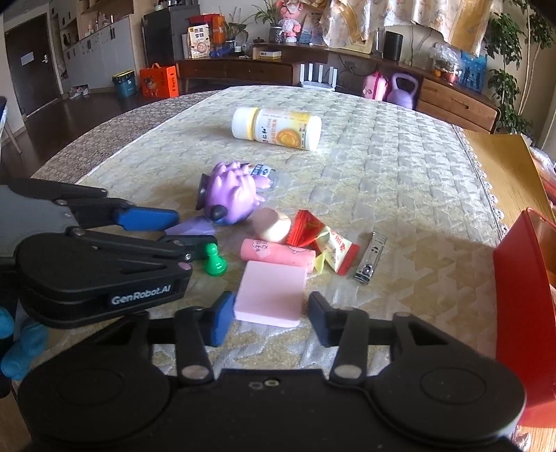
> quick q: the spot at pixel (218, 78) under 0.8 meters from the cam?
no
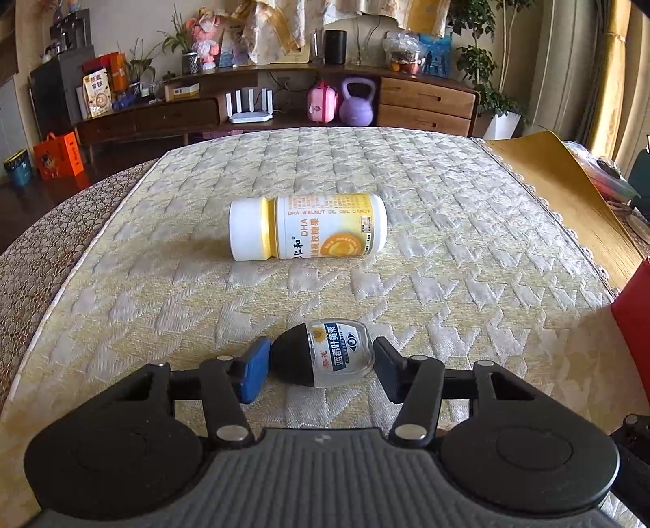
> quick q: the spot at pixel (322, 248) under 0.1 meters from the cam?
no
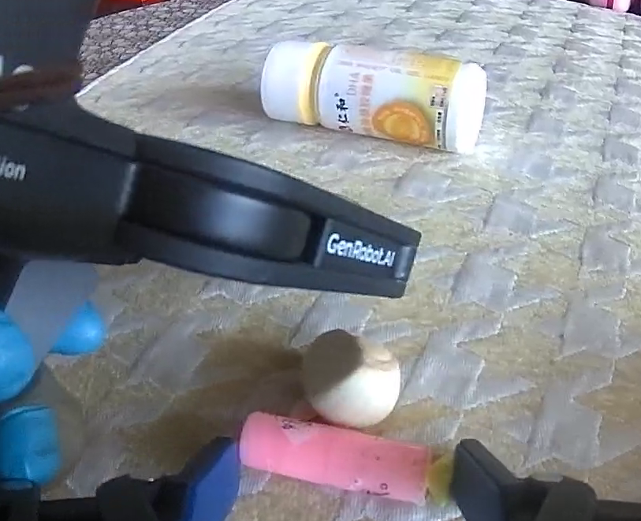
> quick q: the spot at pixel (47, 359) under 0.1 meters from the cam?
no
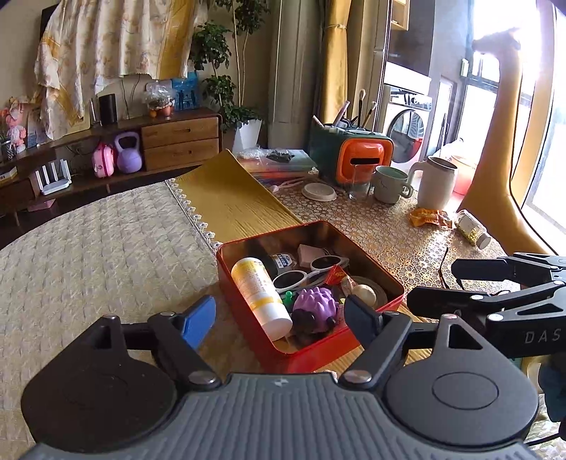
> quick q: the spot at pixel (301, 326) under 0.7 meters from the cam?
yes
